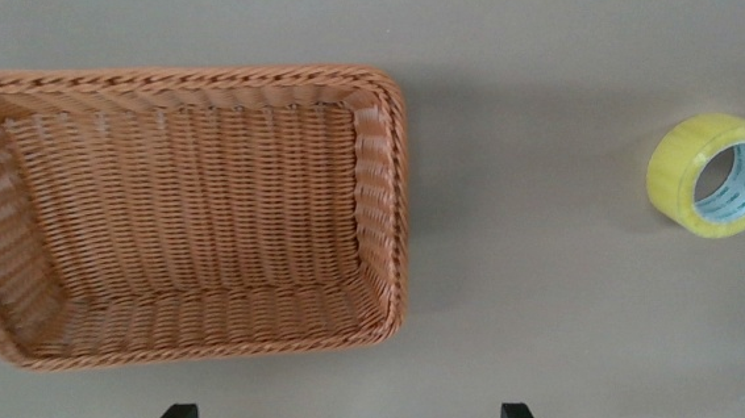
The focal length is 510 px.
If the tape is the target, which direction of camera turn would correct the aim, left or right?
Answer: Right
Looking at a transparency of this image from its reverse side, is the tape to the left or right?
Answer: Left
